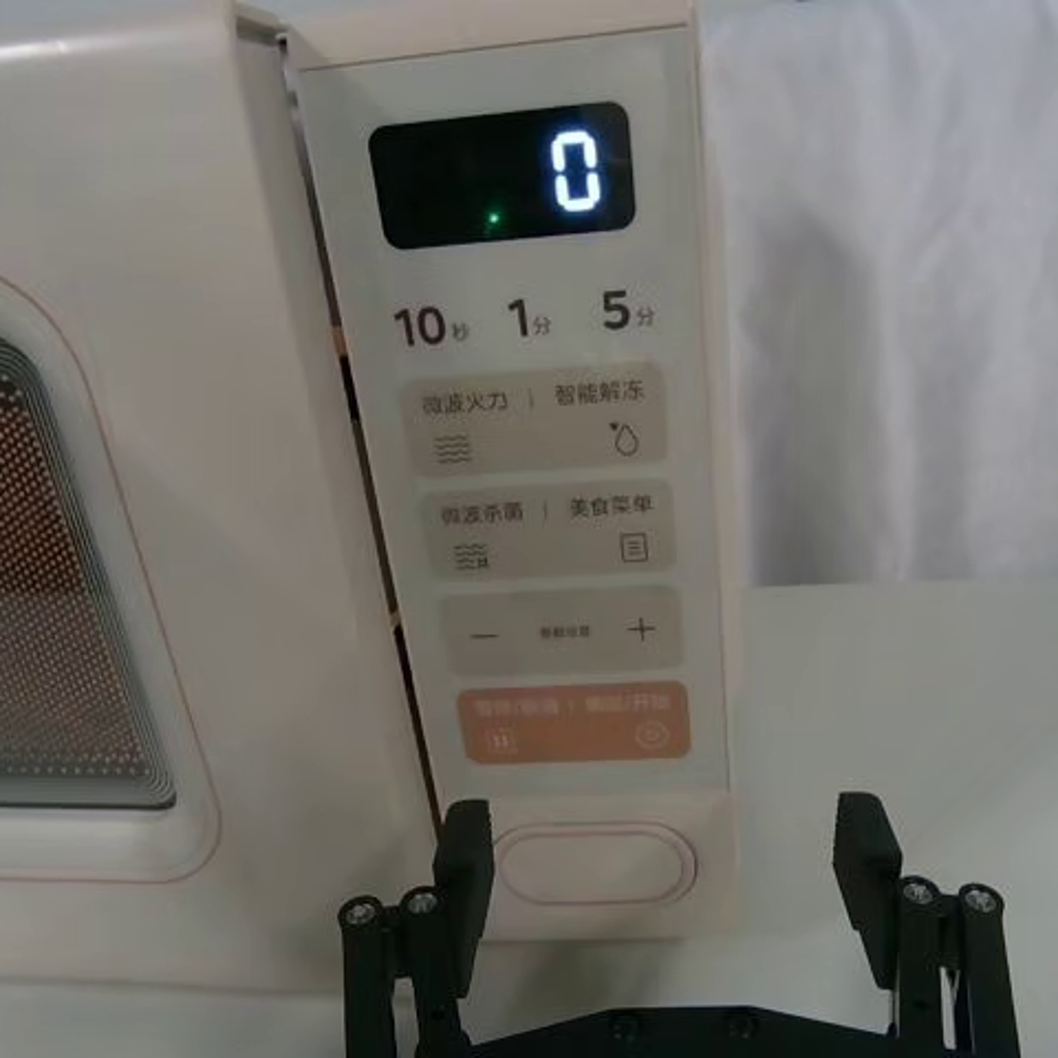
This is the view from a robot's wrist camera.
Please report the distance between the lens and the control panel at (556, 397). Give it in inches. about 8 inches
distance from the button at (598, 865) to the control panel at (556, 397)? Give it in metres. about 0.13 metres
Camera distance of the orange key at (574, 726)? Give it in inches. about 9 inches
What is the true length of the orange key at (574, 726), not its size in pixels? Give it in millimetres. about 59 millimetres
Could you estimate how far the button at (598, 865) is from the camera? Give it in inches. about 9 inches
